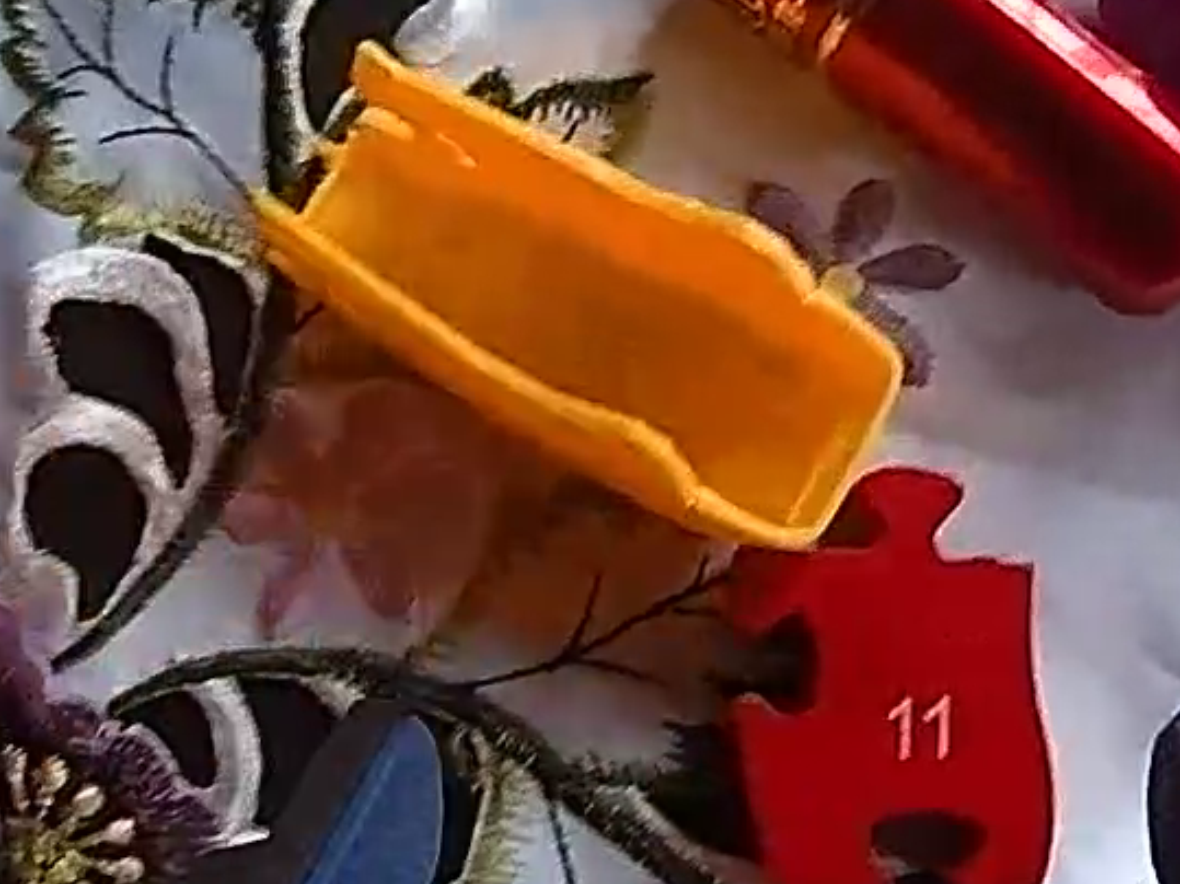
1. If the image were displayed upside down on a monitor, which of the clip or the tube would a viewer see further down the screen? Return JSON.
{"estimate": "the tube"}
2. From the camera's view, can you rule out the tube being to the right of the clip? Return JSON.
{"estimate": "no"}
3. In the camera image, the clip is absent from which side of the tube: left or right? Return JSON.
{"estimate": "right"}
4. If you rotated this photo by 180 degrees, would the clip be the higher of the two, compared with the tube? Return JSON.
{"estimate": "yes"}
